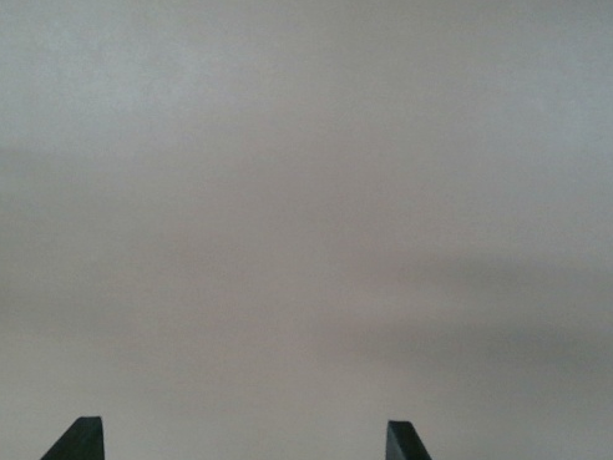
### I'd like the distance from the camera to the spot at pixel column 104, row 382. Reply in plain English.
The spot at pixel column 104, row 382 appears at a camera distance of 58.9 cm.

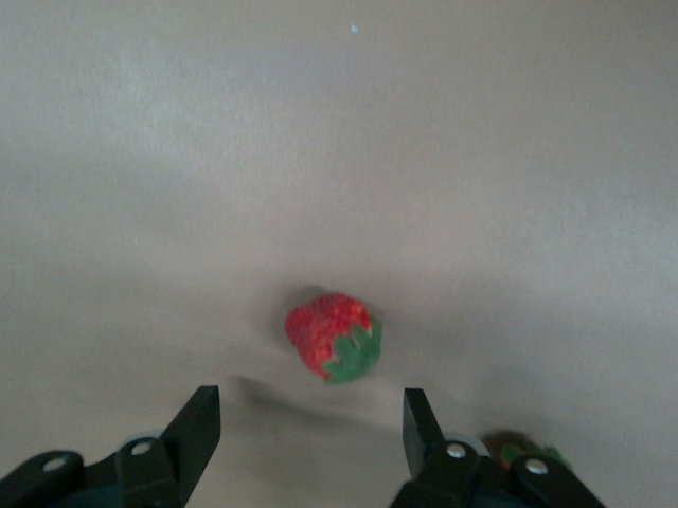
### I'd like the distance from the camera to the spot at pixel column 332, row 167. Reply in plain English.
The spot at pixel column 332, row 167 appears at a camera distance of 16.7 cm.

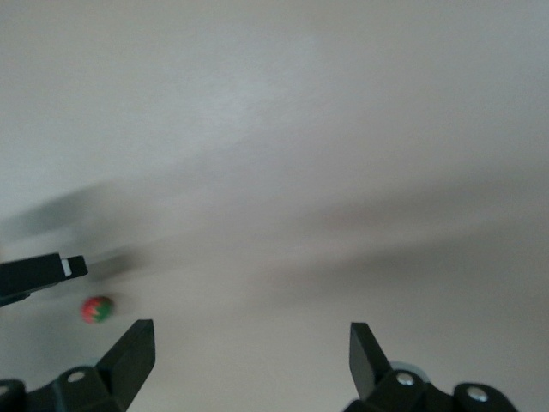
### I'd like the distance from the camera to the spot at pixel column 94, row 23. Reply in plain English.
The spot at pixel column 94, row 23 appears at a camera distance of 35.6 cm.

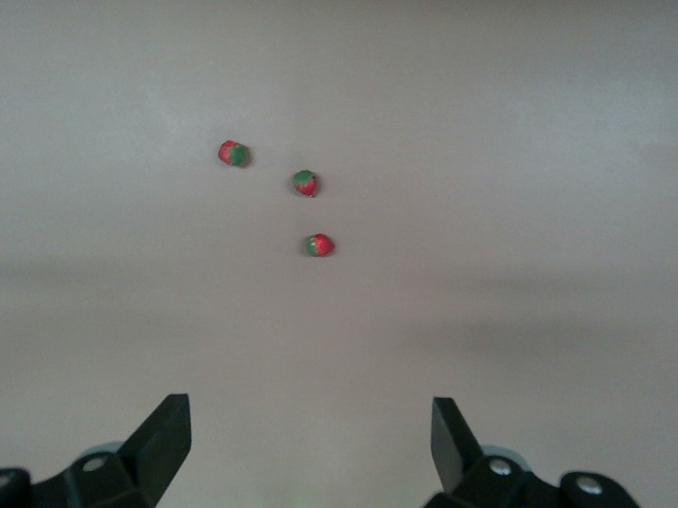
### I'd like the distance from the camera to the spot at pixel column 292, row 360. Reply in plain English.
The spot at pixel column 292, row 360 appears at a camera distance of 60.8 cm.

